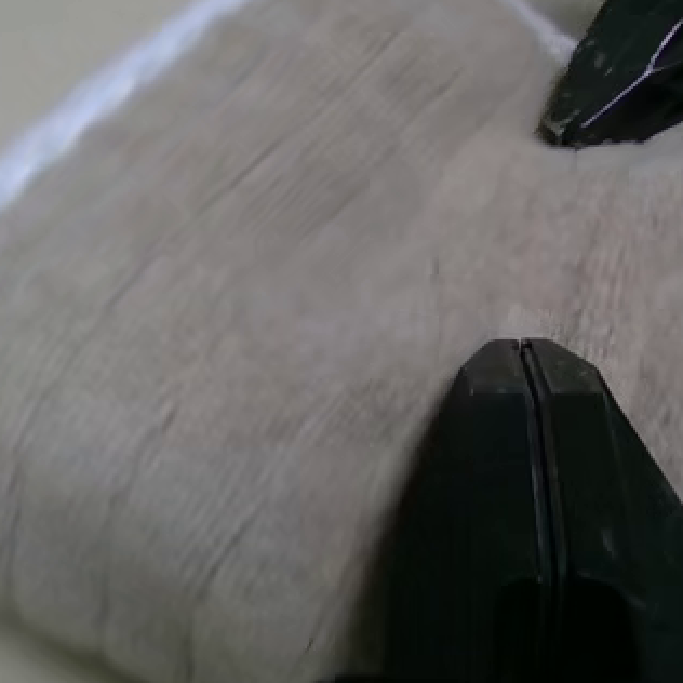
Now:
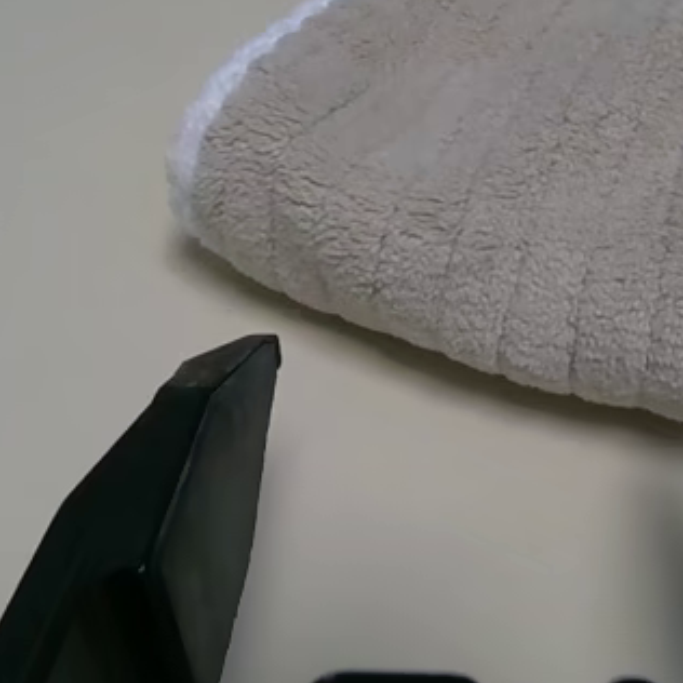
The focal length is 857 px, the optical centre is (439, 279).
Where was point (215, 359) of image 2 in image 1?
on the gripper
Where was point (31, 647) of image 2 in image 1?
on the gripper
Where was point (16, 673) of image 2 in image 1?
on the gripper
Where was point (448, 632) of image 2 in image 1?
out of view
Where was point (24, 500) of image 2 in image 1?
out of view
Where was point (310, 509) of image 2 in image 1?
out of view
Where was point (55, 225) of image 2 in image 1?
out of view
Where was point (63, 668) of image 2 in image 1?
on the gripper
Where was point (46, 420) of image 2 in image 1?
out of view
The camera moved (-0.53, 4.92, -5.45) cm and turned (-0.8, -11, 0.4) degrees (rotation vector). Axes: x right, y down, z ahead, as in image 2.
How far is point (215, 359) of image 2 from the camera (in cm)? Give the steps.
Match in image 1: it moves with the camera, so can't triangulate
Depth ≈ 11.0 cm
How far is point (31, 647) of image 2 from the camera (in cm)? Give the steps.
Match in image 1: it moves with the camera, so can't triangulate
Depth ≈ 6.5 cm
